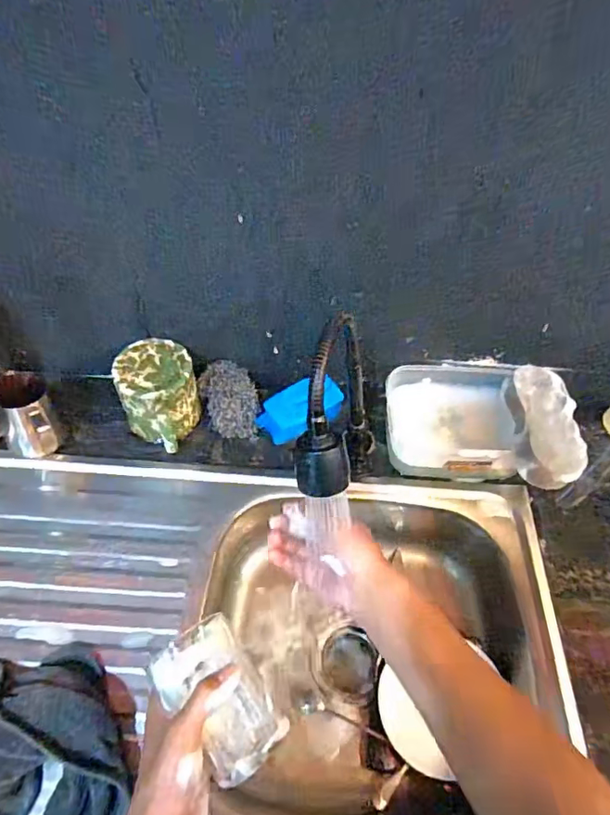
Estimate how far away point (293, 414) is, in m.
0.696
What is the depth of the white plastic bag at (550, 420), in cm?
62.7
